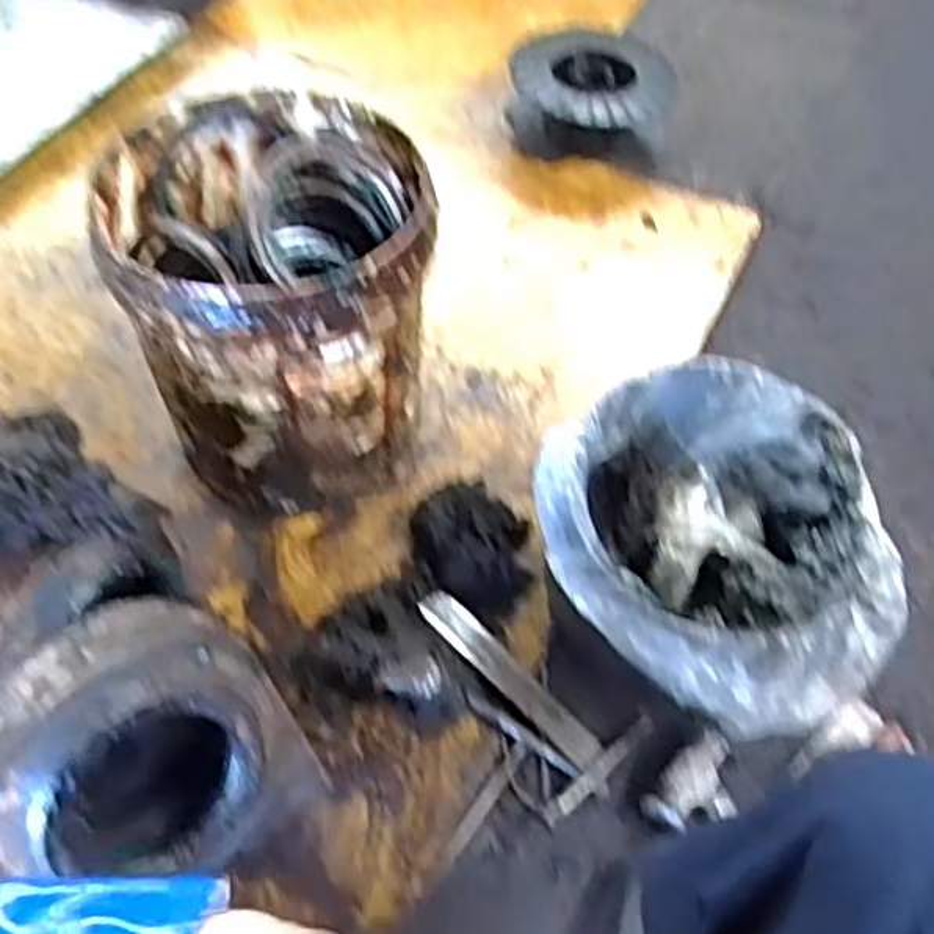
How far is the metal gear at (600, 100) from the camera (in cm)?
140.8
